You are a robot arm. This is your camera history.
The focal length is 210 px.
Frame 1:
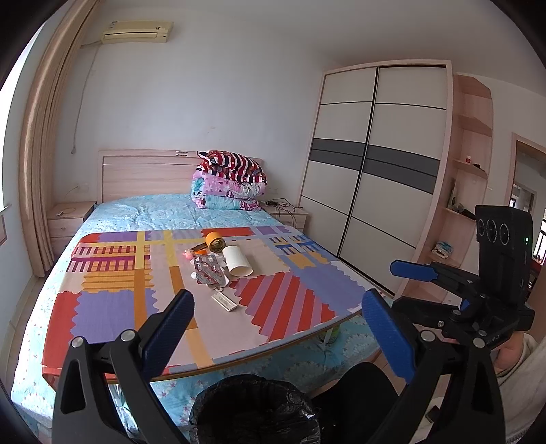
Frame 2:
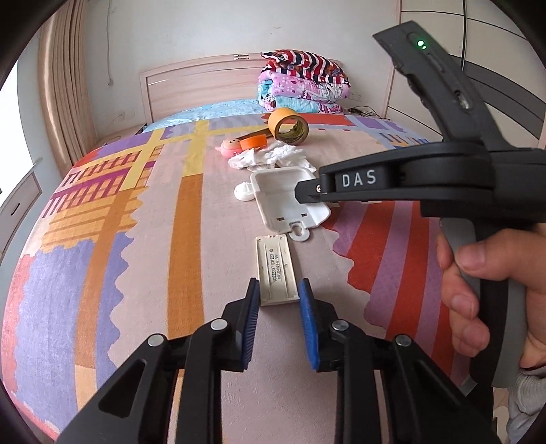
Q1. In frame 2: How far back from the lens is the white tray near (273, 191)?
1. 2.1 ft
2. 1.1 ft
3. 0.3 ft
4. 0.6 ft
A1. 4

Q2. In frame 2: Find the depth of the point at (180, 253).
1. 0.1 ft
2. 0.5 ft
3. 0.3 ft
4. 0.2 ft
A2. 2

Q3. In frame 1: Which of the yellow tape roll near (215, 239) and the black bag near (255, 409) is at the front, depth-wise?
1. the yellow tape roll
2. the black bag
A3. 2

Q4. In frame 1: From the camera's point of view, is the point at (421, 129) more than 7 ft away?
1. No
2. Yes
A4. 1

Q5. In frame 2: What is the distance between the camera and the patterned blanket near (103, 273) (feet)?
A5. 0.4 ft.

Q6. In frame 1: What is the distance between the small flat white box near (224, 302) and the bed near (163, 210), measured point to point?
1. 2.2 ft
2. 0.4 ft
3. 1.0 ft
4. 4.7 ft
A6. 4

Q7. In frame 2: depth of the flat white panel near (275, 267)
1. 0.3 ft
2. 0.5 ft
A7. 2

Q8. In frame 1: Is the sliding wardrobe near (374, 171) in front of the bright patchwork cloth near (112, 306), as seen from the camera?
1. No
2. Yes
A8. 1

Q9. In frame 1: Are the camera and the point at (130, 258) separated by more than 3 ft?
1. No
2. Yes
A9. 1

